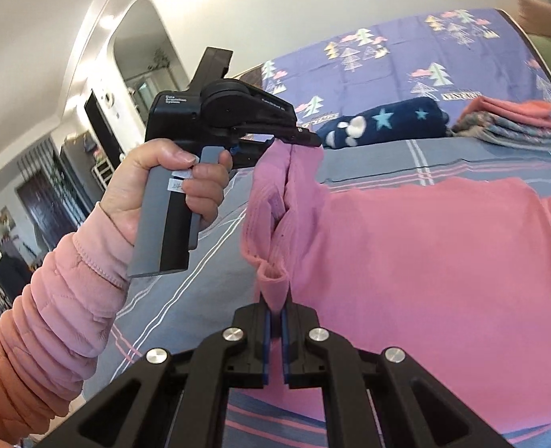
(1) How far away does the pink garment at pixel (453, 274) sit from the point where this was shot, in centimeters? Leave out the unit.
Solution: 15.6
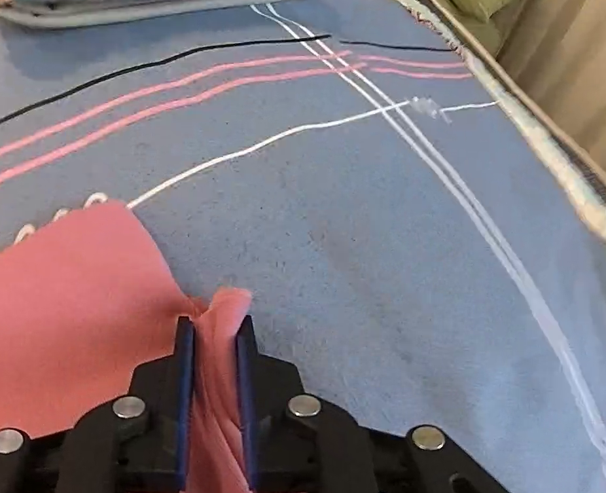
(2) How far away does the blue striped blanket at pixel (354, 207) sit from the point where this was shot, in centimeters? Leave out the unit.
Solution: 17.0
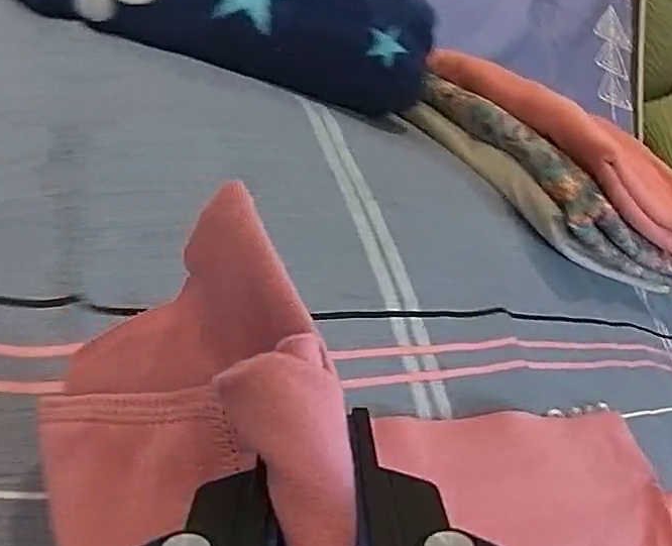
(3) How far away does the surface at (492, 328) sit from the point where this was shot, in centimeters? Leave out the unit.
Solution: 33.6
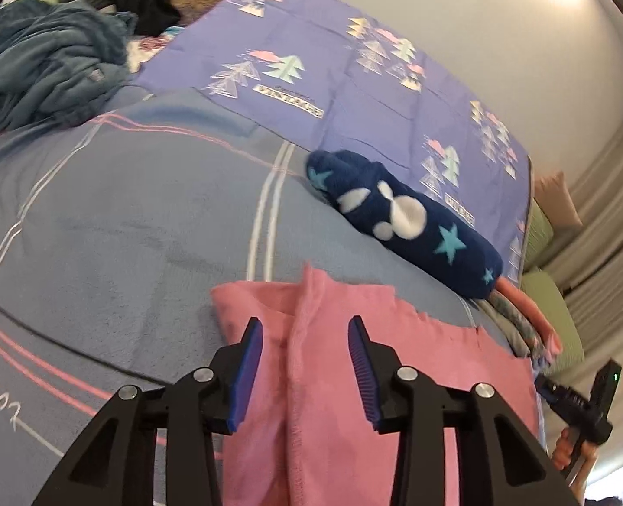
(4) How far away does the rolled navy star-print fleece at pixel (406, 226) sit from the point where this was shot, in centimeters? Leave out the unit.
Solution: 34.9
